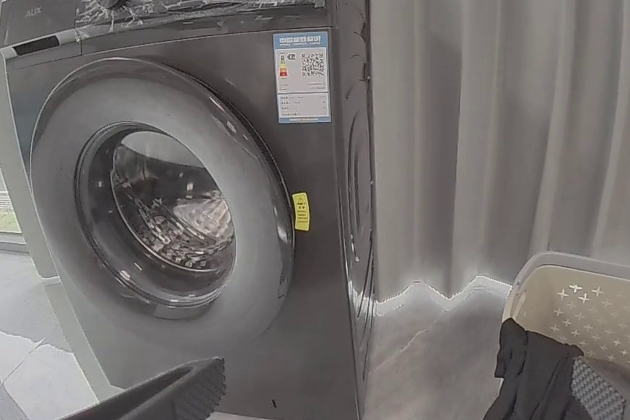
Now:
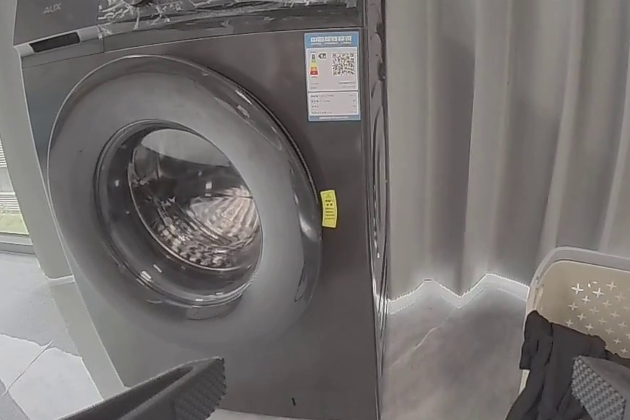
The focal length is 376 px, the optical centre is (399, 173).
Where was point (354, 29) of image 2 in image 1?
[324, 30]
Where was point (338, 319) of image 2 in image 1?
[314, 322]
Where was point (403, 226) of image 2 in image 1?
[390, 228]
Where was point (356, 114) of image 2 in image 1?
[326, 116]
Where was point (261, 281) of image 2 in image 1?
[236, 283]
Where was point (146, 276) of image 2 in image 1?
[125, 276]
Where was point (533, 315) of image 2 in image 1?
[509, 323]
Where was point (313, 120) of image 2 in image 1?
[283, 122]
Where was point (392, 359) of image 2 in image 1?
[377, 361]
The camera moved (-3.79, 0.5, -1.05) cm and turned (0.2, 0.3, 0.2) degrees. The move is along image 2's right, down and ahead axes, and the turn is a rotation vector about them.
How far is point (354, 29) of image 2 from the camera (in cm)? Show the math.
In image 1: (324, 30)
Lens distortion: too large to triangulate
Depth ≈ 43.4 cm
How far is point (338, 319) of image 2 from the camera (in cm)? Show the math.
In image 1: (314, 322)
Lens distortion: too large to triangulate
Depth ≈ 56.5 cm
